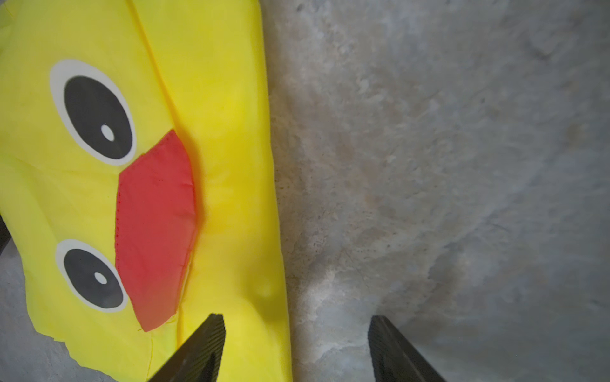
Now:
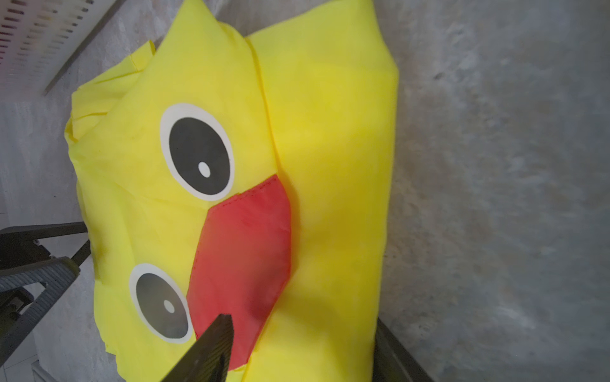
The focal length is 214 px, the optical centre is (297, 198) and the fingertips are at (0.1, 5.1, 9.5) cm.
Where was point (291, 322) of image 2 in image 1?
[211, 265]
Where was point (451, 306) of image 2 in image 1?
[333, 221]
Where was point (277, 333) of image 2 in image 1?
[200, 275]
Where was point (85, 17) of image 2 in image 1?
out of view
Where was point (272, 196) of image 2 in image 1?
[172, 152]
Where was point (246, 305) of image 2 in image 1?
[167, 262]
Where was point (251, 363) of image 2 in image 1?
[183, 314]
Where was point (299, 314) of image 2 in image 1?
[216, 257]
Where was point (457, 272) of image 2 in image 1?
[334, 190]
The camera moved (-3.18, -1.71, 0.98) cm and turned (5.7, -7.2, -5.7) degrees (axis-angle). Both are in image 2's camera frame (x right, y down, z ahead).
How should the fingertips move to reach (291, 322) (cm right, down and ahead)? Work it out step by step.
Same point in image 1: (211, 265)
Lens distortion: small
Corrected for the turn = (211, 265) rotated by (-5.7, 7.2, 5.7) degrees = (231, 278)
Parallax in x = 231 - 291 = -60 px
Pixels from centre = 231 - 297 = -66 px
Depth = (focal length × move right - pixels from centre × move ahead) / parallax = (214 × (-3.18) - (-66) × 0.98) / (-60) = (-680.52 - (-64.68)) / (-60) = -615.84 / (-60) = 10.3 cm
Right of the camera ≈ -0.3 cm
Down from the camera ≈ 5.6 cm
From the fingertips = (right, down, depth) - fingertips = (-0.3, 5.6, 10.3) - (0.1, 5.1, 9.5) = (-0.4, 0.5, 0.8) cm
If I closed now, would that point be between the fingertips? yes
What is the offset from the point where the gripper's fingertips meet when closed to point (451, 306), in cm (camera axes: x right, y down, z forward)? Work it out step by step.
Same point in image 1: (333, 221)
Lens distortion: small
Corrected for the turn = (333, 221) rotated by (-5.7, 7.2, 5.7) degrees = (359, 249)
Parallax in x = 359 - 451 = -92 px
Pixels from centre = 359 - 297 = 62 px
Depth = (focal length × move right - pixels from centre × move ahead) / parallax = (214 × (-3.18) - 62 × 0.98) / (-92) = (-680.52 - 60.76) / (-92) = -741.28 / (-92) = 8.1 cm
Right of the camera ≈ 5.8 cm
Down from the camera ≈ 3.8 cm
From the fingertips = (right, down, depth) - fingertips = (5.8, 3.8, 8.1) - (0.1, 5.1, 9.5) = (5.7, -1.3, -1.4) cm
If I closed now, would that point be between the fingertips? no
